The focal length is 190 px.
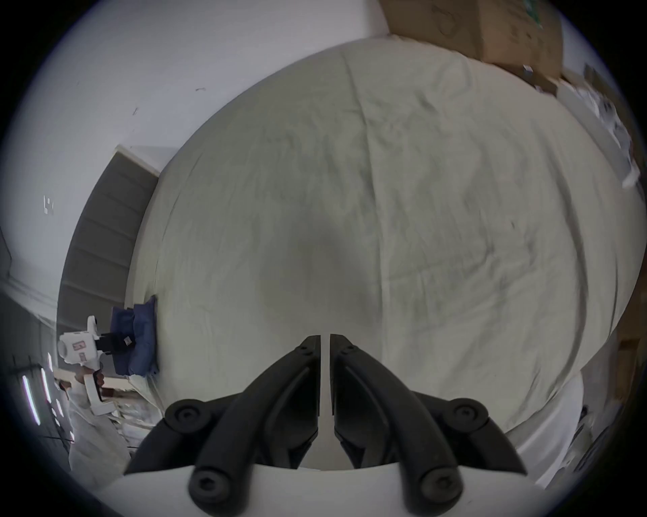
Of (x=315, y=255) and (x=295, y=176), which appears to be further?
(x=295, y=176)

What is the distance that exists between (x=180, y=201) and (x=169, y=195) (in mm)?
179

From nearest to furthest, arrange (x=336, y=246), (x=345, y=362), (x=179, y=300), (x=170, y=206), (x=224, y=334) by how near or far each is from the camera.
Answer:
1. (x=345, y=362)
2. (x=336, y=246)
3. (x=224, y=334)
4. (x=179, y=300)
5. (x=170, y=206)

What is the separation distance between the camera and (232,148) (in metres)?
0.365

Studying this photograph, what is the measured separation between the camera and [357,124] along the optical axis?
0.229 metres

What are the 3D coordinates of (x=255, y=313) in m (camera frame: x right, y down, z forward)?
(-0.074, 0.060, 0.197)

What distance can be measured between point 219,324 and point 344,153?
0.890ft

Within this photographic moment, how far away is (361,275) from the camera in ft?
0.543

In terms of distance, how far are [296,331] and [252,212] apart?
0.563 feet

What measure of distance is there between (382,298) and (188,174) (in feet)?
2.076

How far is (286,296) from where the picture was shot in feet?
0.617

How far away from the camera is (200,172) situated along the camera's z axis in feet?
1.335

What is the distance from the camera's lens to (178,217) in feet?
1.227

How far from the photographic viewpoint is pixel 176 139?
715mm

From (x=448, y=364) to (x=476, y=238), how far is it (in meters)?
0.109

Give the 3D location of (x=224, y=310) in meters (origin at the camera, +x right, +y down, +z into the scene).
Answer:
(-0.126, 0.066, 0.218)

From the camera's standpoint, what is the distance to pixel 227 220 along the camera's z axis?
27.0cm

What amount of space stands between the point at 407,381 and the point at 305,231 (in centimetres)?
17.3

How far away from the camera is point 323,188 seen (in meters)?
0.211

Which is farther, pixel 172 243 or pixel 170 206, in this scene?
pixel 170 206

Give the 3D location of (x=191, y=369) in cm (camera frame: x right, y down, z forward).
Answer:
(-20.6, 17.3, 21.9)

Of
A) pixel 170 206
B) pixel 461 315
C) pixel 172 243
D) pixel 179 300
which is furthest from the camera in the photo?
pixel 170 206

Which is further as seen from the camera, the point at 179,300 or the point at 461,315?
the point at 179,300
